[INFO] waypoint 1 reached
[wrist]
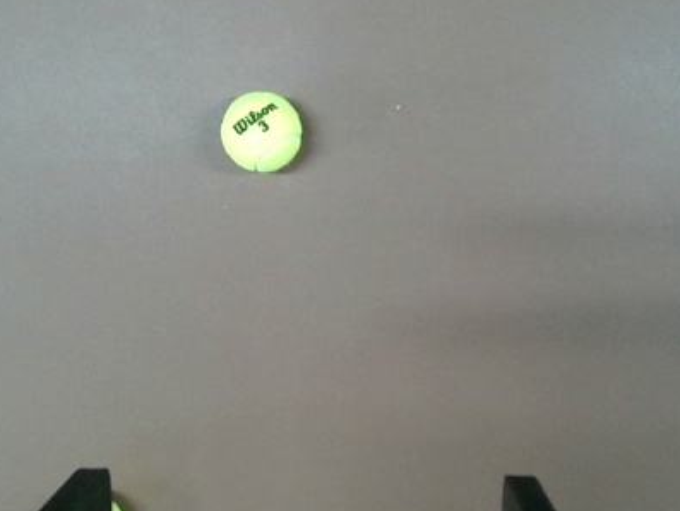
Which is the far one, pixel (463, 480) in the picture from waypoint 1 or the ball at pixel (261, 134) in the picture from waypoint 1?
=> Pixel (463, 480) in the picture from waypoint 1.
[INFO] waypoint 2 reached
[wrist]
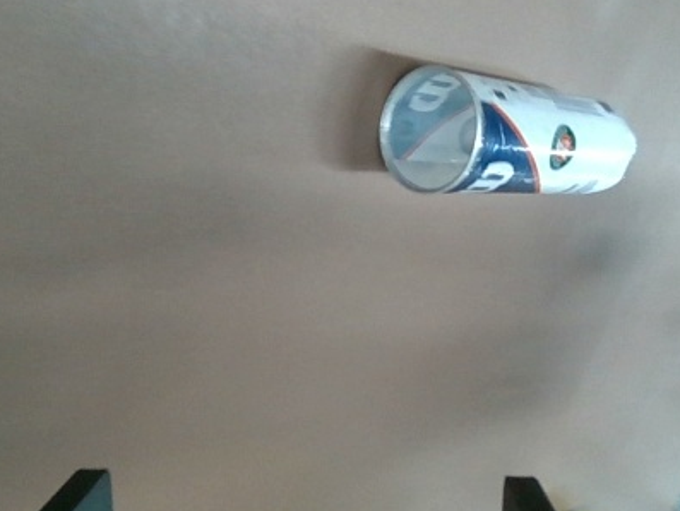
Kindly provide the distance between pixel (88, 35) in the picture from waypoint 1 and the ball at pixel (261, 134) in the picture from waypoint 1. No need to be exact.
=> About 196 mm.
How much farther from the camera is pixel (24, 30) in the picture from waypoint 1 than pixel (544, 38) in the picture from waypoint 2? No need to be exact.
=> 107 mm.
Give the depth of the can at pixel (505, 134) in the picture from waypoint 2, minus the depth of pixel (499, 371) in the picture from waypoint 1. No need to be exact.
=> -247 mm.
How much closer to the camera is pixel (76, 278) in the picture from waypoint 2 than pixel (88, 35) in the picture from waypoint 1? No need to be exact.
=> 270 mm.
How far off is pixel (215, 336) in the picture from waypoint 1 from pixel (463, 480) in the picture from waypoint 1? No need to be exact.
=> About 286 mm.
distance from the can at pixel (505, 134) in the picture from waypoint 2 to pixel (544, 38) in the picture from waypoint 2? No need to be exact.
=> About 147 mm.
